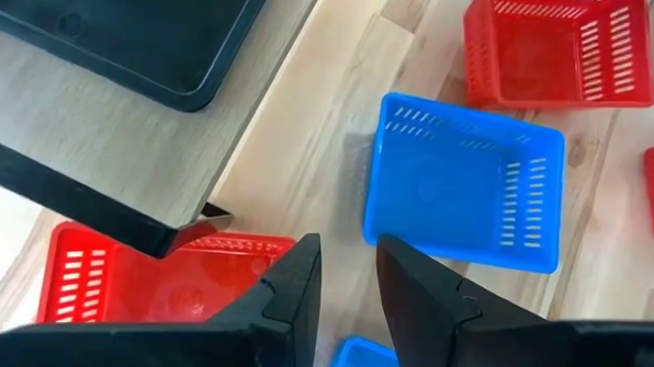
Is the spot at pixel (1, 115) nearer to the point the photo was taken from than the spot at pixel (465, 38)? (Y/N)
Y
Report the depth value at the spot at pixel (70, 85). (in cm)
~14.1 cm
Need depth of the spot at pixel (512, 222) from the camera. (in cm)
~31.7 cm
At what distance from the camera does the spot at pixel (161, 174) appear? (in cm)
~14.3 cm
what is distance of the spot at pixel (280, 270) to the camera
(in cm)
~7.8 cm
